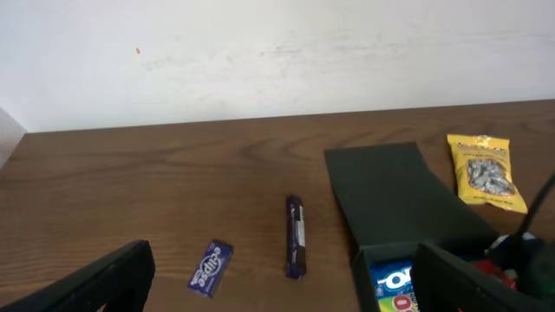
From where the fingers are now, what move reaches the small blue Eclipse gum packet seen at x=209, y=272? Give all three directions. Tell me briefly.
10.8 centimeters to the left, 27.7 centimeters down and 23.6 centimeters forward.
